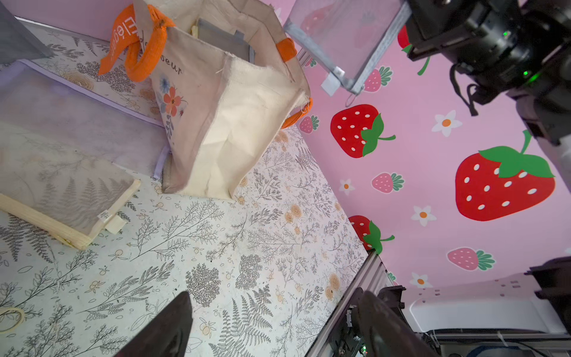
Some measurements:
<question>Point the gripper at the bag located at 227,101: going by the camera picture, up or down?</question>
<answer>up</answer>
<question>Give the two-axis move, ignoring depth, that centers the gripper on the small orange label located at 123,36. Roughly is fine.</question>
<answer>245 millimeters left, then 142 millimeters up</answer>
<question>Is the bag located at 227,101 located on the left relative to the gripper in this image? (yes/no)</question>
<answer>yes</answer>
